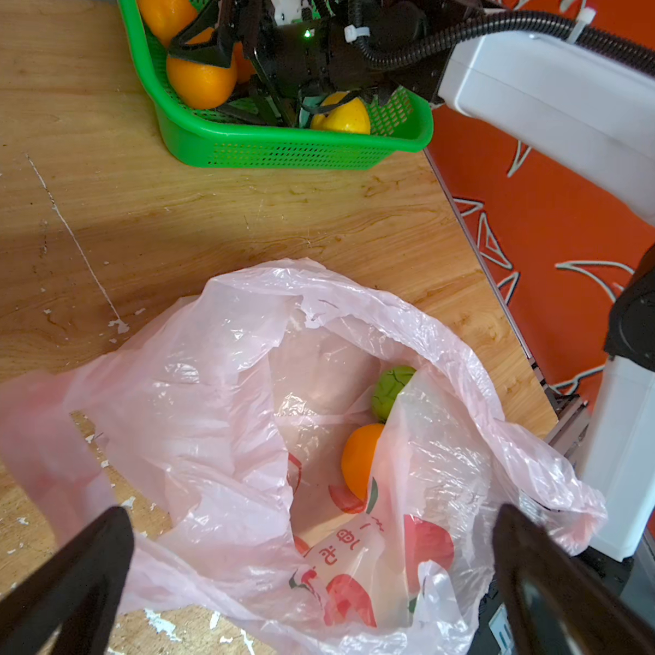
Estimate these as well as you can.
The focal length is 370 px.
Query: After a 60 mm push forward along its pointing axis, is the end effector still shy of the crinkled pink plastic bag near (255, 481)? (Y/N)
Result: Y
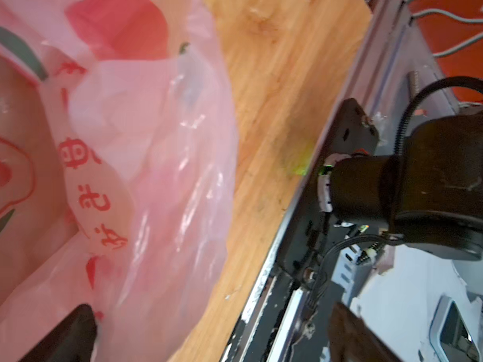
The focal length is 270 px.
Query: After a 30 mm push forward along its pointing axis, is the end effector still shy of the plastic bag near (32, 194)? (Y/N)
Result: Y
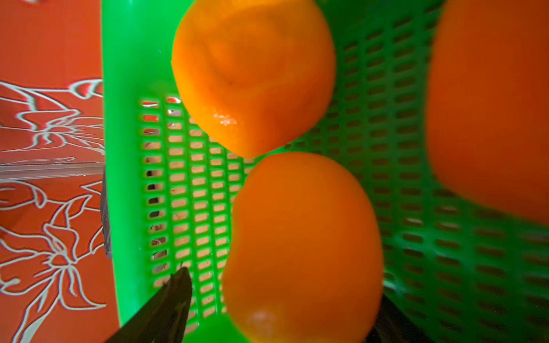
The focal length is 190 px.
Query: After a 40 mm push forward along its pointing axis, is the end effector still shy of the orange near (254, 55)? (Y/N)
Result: N
